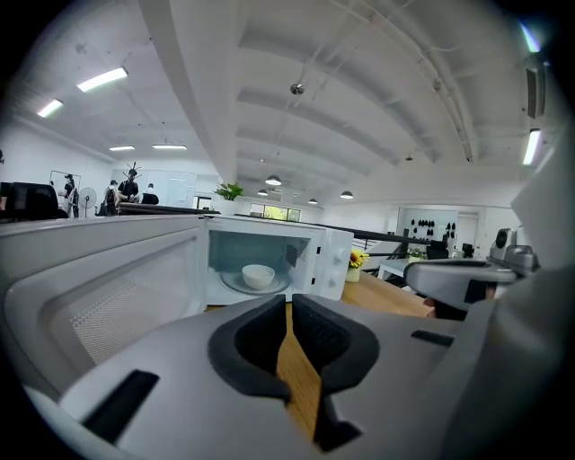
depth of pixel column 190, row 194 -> 12.6 ft.
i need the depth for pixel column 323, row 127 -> 9.8 ft.
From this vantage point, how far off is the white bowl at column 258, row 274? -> 1.3 ft.
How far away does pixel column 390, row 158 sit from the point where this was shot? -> 11.9 ft.
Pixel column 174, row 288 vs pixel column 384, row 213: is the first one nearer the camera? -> Yes.
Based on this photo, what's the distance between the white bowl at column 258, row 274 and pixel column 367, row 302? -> 1.4 ft.
